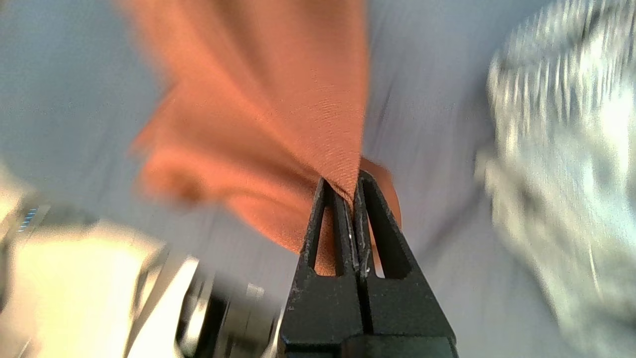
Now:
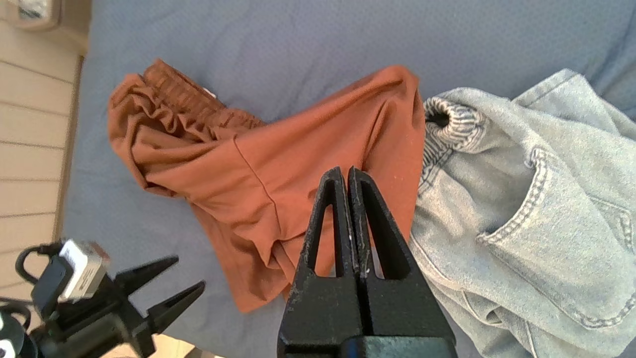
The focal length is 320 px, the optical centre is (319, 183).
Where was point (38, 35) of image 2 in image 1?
out of view
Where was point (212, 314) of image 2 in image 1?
[220, 221]
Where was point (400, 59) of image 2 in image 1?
out of view
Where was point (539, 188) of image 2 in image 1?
out of view
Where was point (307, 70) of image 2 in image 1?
out of view
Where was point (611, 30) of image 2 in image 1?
out of view
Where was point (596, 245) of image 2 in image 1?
out of view
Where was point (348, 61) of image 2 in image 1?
out of view
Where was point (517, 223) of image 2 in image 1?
out of view
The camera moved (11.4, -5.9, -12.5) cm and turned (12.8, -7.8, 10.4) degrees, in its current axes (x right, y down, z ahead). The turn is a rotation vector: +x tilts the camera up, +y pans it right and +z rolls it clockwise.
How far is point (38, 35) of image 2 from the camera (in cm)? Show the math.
Same point in image 1: out of view, so can't triangulate
Estimated depth ≈ 100.9 cm
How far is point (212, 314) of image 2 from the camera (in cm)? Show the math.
Same point in image 1: (220, 221)
Lens distortion: small
With the camera's turn undone = (220, 221) rotated by (-12.8, 7.8, -10.4) degrees = (277, 308)
Disparity in x = 277 - 212 = 65 px
Pixels from centre = 277 - 319 = -42 px
Depth = (focal length × move right - pixels from centre × move ahead) / disparity = (320 × 11.4 - (-42) × (-12.5)) / 65 = (3648 - 525) / 65 = 3123 / 65 = 48.0 cm
